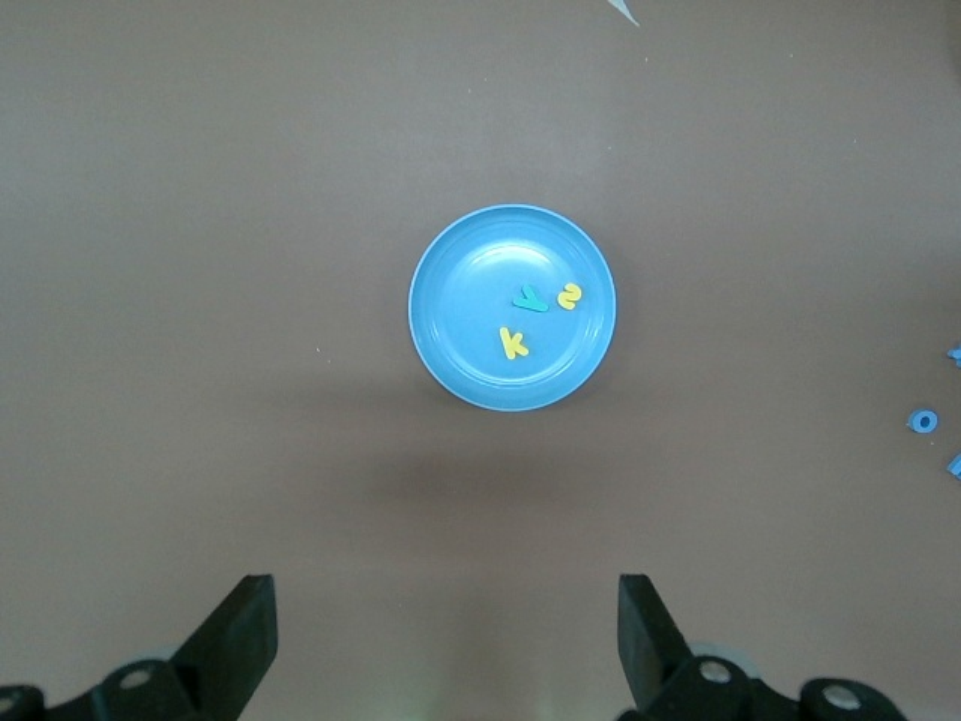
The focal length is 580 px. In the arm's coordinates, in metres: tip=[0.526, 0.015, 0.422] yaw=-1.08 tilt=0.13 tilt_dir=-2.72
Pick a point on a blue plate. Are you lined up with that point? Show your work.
Blue plate: pixel (512, 308)
Spot straight below the gripper: (478, 337)
Gap right in the picture ≈ 0.034 m
Gap up in the picture ≈ 0.028 m
Picture right, in the arm's axes = (cos(yaw), sin(yaw)) = (cos(-1.08), sin(-1.08)) = (0.471, -0.882)
Picture up, in the arm's axes = (-sin(yaw), cos(yaw)) = (0.882, 0.471)
Move = gap right · picture right + gap up · picture up = 0.034 · (0.471, -0.882) + 0.028 · (0.882, 0.471) = (0.041, -0.017) m
Goal = tip + move = (0.526, 0.015) + (0.041, -0.017) = (0.567, -0.002) m
Distance to move = √(0.041² + (-0.017)²) = 0.044 m
Lined up (within 0.02 m)? 0.044 ≥ 0.02, so no
